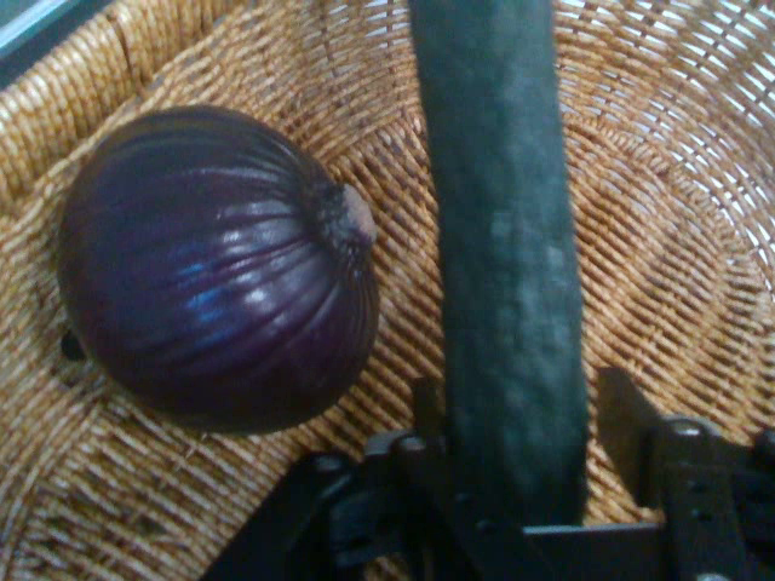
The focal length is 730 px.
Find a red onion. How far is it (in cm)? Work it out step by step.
Position in the image: (219, 285)
Endpoints: (80, 172), (356, 376)
Size in the image = √((356 - 80)² + (376 - 172)²) = 343 px
Physical size ≈ 8.0 cm
Depth = focal length · physical size / size in the image = 730 · 8.0 / 343 = 17.0 cm
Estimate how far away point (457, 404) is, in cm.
15.2
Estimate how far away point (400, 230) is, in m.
0.247
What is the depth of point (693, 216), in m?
0.266
